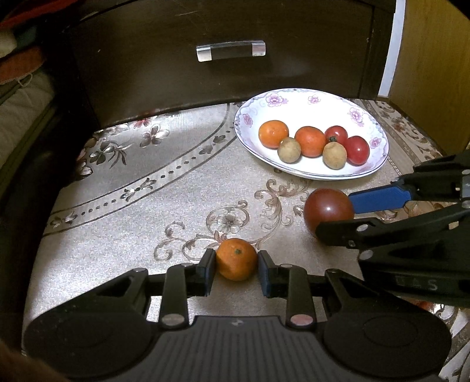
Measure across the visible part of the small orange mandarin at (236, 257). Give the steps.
Actual size ≈ 2.9 cm
Opposite edges: (236, 238), (236, 280)
Size in the image = 280 - 238 = 42 px
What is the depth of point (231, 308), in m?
0.145
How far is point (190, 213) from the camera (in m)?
0.200
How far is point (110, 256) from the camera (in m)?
0.171
